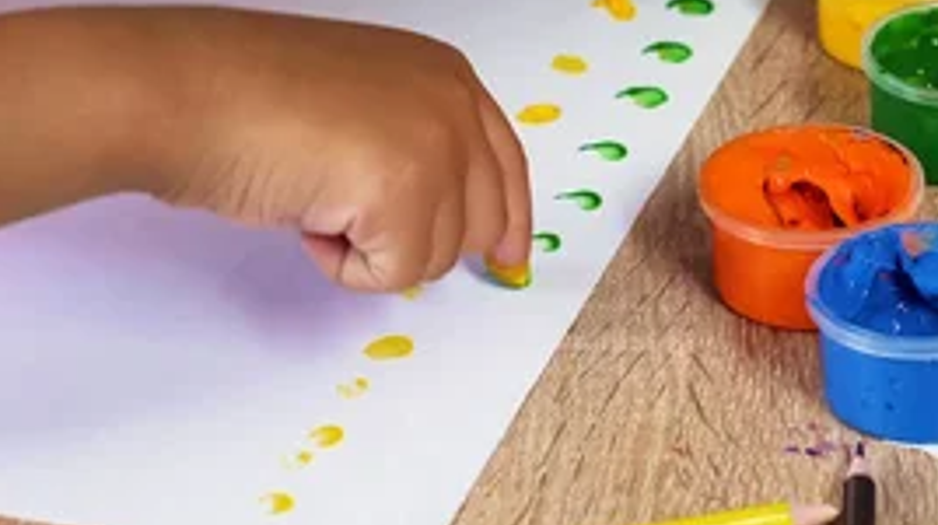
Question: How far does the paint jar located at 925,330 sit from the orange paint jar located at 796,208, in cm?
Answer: roughly 6.3 cm

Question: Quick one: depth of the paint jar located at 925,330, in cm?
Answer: roughly 82.1 cm

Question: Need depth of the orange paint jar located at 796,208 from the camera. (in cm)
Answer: roughly 86.8 cm

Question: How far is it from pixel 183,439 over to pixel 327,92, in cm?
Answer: roughly 8.8 cm

